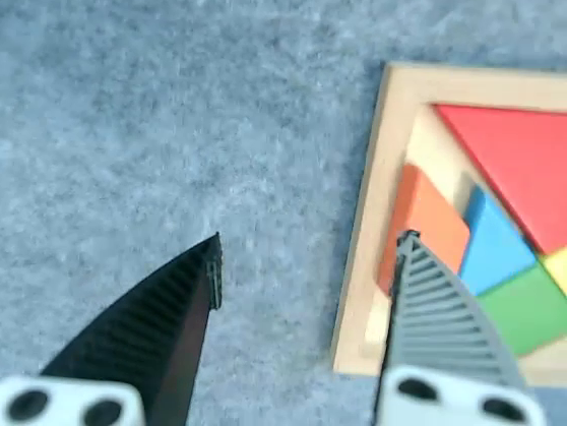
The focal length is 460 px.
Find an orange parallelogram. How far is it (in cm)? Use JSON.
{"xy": [425, 223], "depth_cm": 14.8}
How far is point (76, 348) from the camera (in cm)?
8.6
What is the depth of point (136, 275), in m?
0.173
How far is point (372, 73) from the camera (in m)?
0.138
